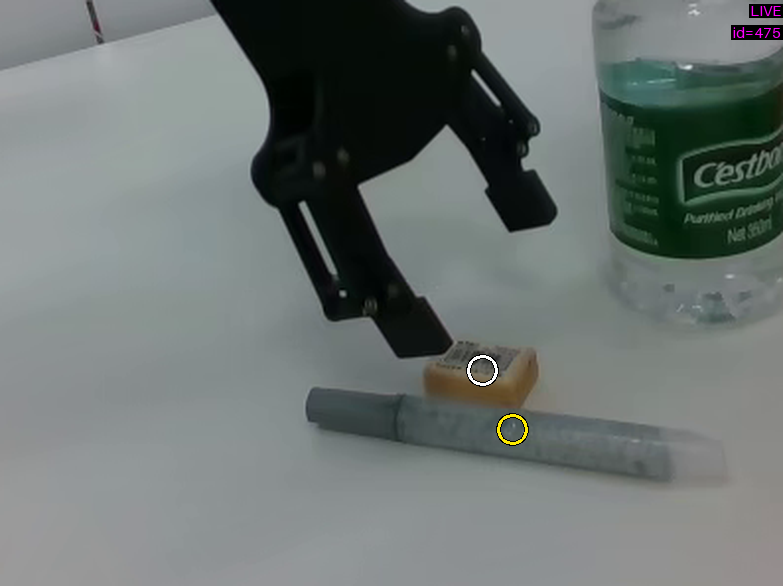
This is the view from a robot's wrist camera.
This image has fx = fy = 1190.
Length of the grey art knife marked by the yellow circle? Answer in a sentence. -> It's 5.2 inches long.
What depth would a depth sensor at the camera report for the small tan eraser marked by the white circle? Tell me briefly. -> Maybe 15.3 inches.
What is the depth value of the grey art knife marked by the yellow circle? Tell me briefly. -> Roughly 14.4 inches.
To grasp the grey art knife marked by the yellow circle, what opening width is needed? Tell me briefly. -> Close to 0.6 inches.
